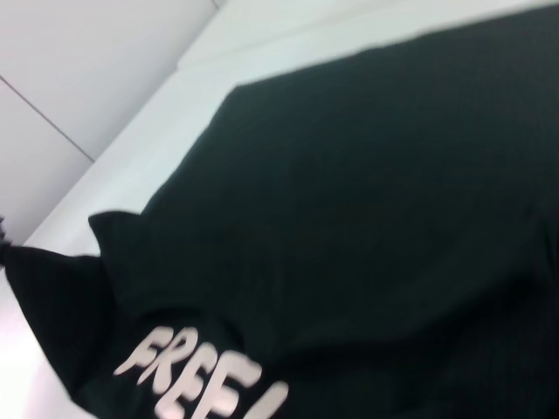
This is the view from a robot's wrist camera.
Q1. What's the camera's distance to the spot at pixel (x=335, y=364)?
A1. 30.6 centimetres.

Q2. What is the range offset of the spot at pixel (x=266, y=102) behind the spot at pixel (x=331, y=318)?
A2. 28.5 centimetres.

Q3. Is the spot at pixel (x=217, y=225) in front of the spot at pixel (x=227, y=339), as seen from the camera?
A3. no

